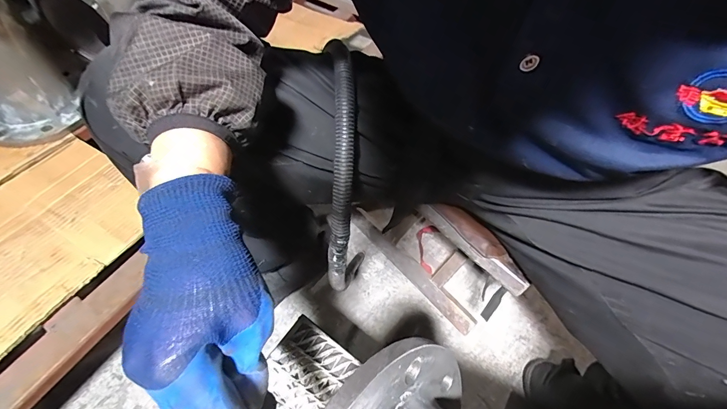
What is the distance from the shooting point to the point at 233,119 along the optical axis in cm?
24.0

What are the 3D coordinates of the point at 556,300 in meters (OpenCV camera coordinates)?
(0.213, 0.106, 0.385)

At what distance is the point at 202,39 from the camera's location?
225 mm

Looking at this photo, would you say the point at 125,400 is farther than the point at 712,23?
Yes

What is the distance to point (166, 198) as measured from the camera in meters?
0.195

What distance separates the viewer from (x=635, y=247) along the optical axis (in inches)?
12.25

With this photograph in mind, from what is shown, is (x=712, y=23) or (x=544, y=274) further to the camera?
(x=544, y=274)

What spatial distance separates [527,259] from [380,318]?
12.47 inches

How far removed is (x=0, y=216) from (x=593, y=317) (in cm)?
83.5

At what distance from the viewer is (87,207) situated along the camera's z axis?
560 mm

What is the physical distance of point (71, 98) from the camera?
2.177ft

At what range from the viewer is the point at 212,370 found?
0.178 m

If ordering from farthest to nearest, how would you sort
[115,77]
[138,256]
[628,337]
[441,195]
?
[138,256]
[441,195]
[628,337]
[115,77]

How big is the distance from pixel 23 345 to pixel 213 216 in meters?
0.460

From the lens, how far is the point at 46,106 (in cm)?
63.4

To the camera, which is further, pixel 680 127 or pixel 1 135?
pixel 1 135

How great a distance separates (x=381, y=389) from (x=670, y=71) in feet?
0.813

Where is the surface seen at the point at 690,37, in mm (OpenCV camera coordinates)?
(154, -79, 165)

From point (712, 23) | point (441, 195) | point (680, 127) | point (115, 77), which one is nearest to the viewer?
point (712, 23)

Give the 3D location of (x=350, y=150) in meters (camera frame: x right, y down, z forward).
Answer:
(-0.014, -0.054, 0.344)

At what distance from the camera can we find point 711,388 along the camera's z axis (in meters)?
0.256

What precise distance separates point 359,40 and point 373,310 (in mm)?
846

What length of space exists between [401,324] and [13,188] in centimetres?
71.6
